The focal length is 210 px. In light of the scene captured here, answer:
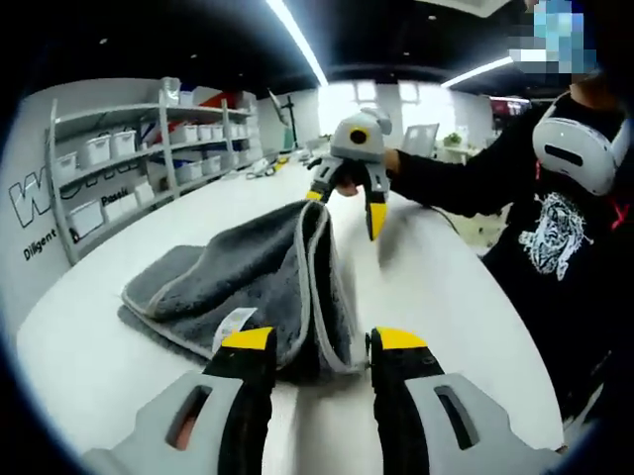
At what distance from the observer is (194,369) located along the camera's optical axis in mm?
141

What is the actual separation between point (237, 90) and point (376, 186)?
215.52 inches

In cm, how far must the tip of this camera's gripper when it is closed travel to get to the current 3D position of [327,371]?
6.3

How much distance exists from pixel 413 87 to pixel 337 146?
615.1cm

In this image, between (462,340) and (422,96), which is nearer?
(462,340)

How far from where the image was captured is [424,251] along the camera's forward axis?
11.26 inches

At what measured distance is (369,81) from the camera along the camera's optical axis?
14.855ft

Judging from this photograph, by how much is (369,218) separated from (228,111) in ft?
13.315

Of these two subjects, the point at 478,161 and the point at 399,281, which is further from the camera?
the point at 478,161

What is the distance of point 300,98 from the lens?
5009 millimetres

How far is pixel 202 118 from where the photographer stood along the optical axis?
2.848m

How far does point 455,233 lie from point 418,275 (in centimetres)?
16.0

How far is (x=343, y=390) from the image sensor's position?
12.8 cm

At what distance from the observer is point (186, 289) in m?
0.202

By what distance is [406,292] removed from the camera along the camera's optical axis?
218mm

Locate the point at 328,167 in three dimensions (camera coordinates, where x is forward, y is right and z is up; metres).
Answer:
(0.307, 0.011, 0.105)

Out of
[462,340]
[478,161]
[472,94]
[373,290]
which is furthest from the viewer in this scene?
[472,94]

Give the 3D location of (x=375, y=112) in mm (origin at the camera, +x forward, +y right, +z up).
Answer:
(267, 82, 187)

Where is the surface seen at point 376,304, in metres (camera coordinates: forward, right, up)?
(0.210, 0.059, -0.071)

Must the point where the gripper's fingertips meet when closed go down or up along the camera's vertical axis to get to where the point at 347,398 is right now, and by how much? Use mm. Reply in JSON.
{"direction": "down", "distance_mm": 69}

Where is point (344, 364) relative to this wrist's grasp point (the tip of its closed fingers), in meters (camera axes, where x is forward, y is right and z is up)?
(0.007, 0.019, -0.042)

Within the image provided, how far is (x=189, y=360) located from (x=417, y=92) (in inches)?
254.30

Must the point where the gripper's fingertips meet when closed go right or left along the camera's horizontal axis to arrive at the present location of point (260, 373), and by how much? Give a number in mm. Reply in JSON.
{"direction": "left", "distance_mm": 21}

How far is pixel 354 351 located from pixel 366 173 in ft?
0.811

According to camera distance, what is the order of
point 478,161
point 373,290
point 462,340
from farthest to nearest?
point 478,161 > point 373,290 > point 462,340

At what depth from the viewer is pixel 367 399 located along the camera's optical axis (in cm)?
11.8

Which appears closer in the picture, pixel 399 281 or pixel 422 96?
pixel 399 281
